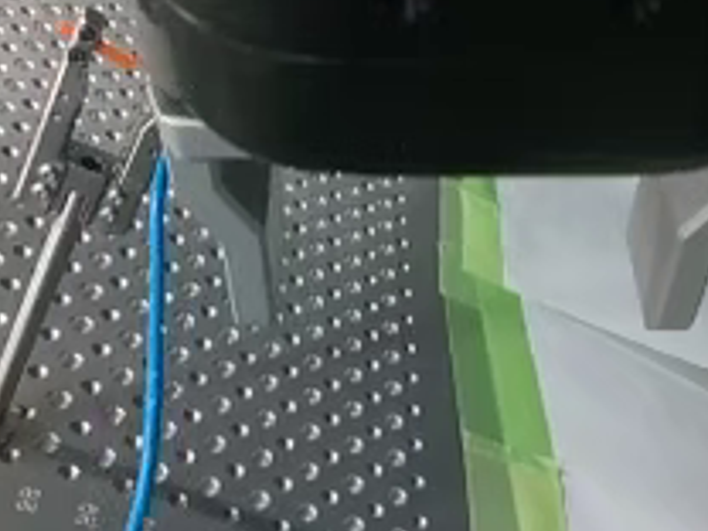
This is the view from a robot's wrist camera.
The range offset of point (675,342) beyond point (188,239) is 13.2 cm.
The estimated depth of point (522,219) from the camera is 63.7 cm.
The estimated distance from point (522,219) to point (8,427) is 36.2 cm.
